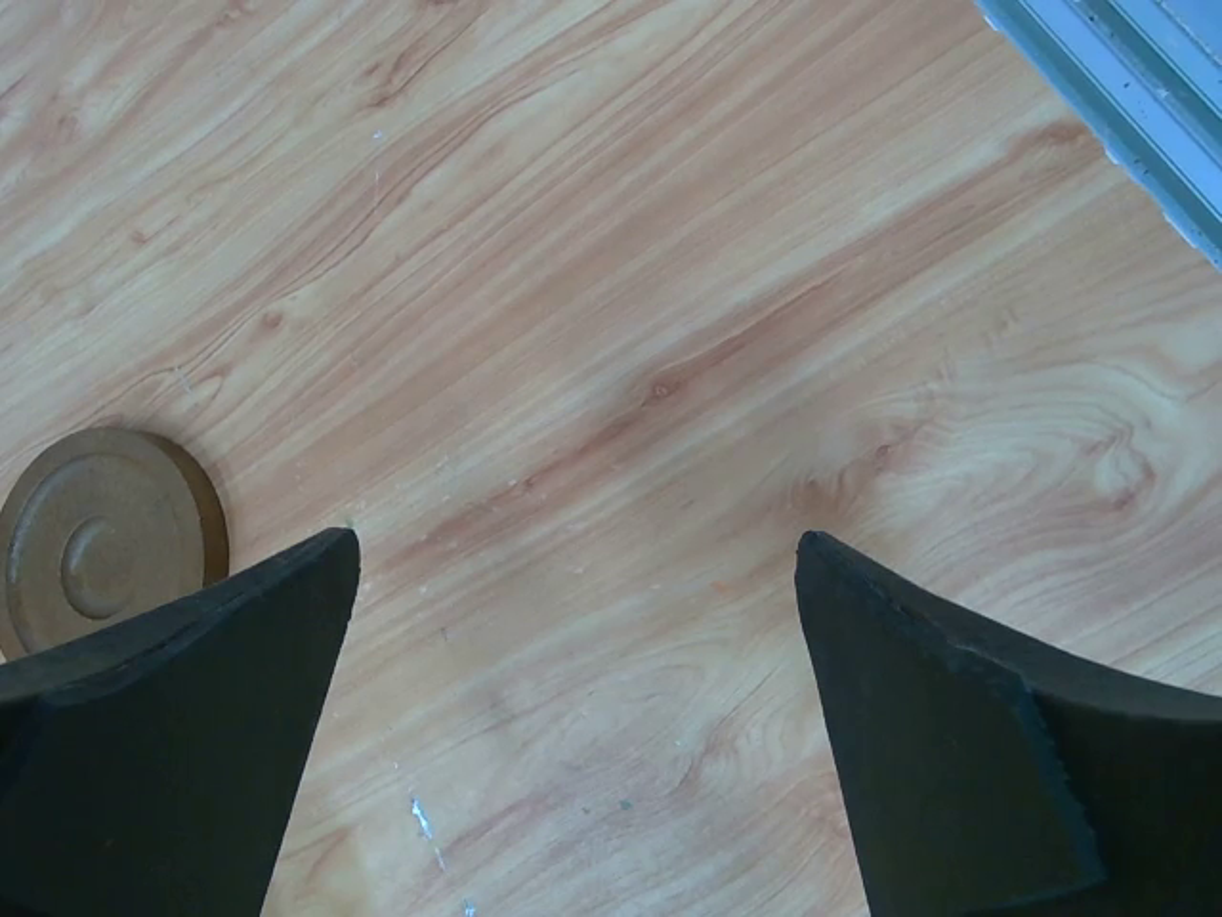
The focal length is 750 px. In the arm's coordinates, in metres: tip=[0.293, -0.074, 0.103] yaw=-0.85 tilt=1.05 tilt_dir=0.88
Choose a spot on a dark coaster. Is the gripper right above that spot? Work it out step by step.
Dark coaster: at (111, 524)
Going straight down, the gripper lands at: (663, 560)
Gap right in the picture ≈ -0.223 m
Gap up in the picture ≈ 0.015 m
Picture right, in the arm's axes = (cos(yaw), sin(yaw)) = (cos(-0.85), sin(-0.85)) = (0.660, -0.751)
Picture up, in the arm's axes = (-sin(yaw), cos(yaw)) = (0.751, 0.660)
Move = gap right · picture right + gap up · picture up = -0.223 · (0.660, -0.751) + 0.015 · (0.751, 0.660) = (-0.136, 0.177) m
Goal = tip + move = (0.293, -0.074) + (-0.136, 0.177) = (0.157, 0.103) m
Length of the move = √((-0.136)² + 0.177²) = 0.223 m
Lined up (within 0.02 m)? 0.223 ≥ 0.02, so no
